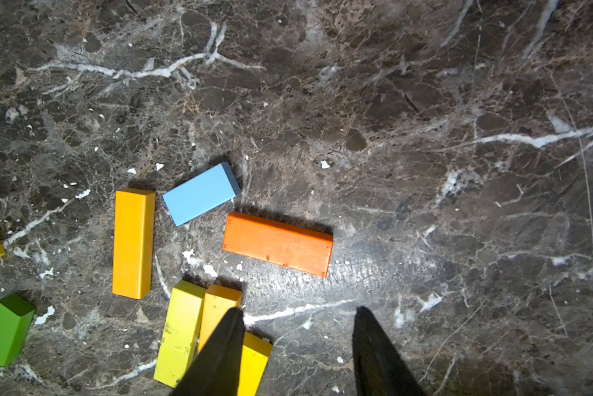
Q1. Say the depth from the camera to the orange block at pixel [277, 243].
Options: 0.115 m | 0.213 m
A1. 0.213 m

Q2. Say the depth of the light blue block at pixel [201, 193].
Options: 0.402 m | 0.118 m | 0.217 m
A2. 0.217 m

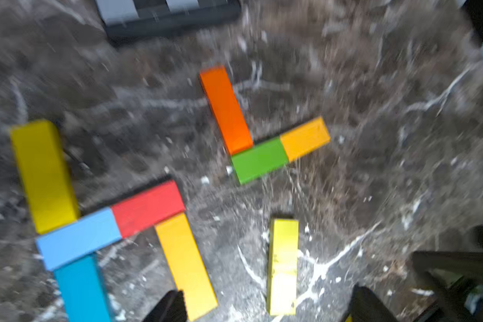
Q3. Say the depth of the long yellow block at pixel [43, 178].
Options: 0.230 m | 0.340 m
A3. 0.230 m

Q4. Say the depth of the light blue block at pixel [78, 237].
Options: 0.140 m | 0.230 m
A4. 0.230 m

